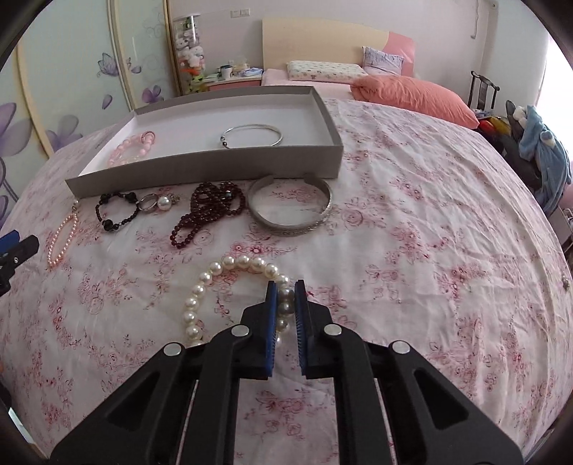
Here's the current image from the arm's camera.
Query: which is nearer, point x=255, y=358 or point x=115, y=199
Result: point x=255, y=358
Query: i need the depth for point x=172, y=97
I need it in cm. Number only.
Result: 162
Query: Is point x=362, y=97 nearer to the point the photo was taken from than point x=247, y=136?
Result: nope
